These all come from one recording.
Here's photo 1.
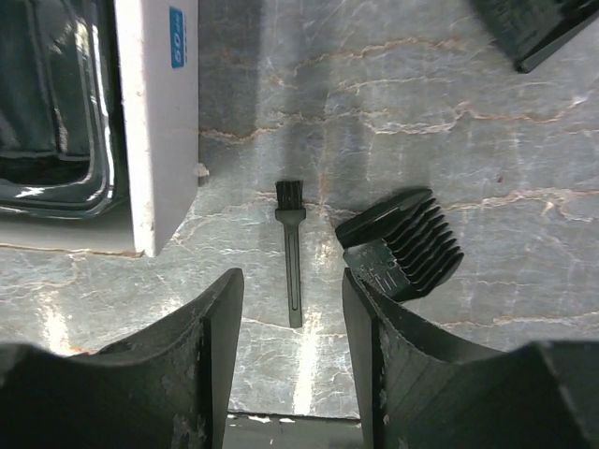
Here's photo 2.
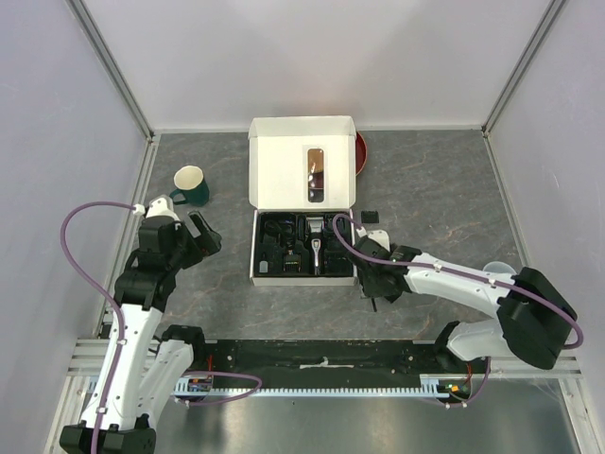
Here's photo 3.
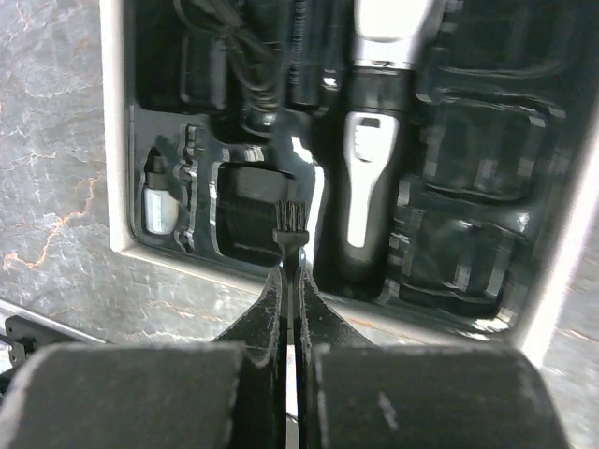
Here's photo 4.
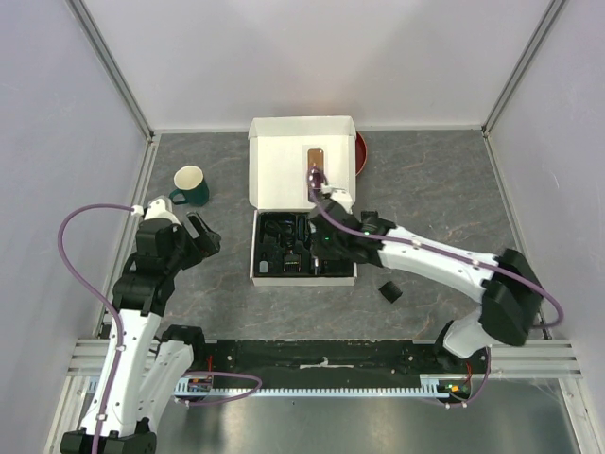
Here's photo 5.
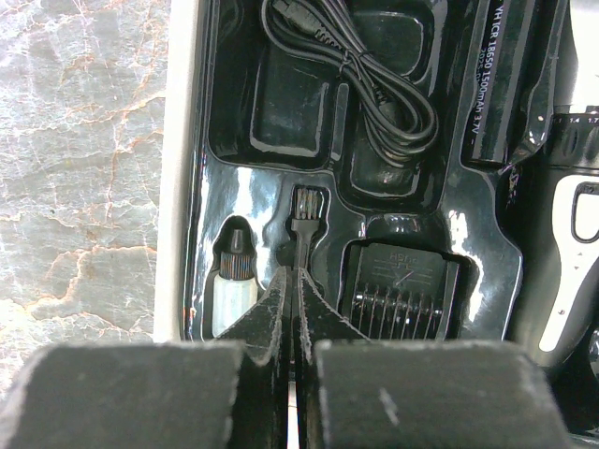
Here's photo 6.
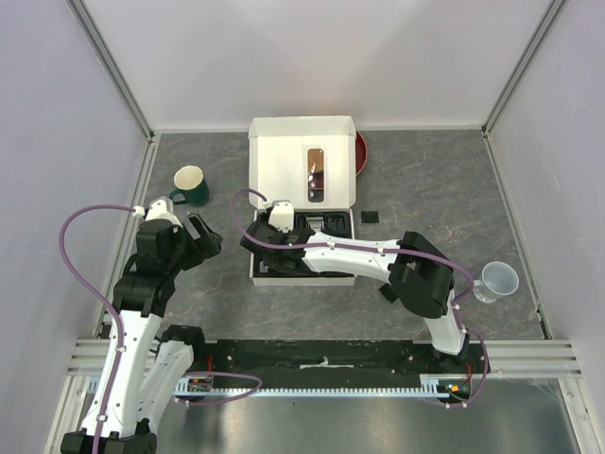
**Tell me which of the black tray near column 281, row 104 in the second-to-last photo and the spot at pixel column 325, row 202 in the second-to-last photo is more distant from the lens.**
the black tray near column 281, row 104 in the second-to-last photo

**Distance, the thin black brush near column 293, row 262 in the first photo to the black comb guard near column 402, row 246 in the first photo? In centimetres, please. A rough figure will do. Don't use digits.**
five centimetres

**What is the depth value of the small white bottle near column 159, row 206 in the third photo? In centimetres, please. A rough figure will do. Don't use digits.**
twenty-five centimetres

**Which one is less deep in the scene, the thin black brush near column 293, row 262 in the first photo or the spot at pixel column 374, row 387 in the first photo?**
the spot at pixel column 374, row 387 in the first photo

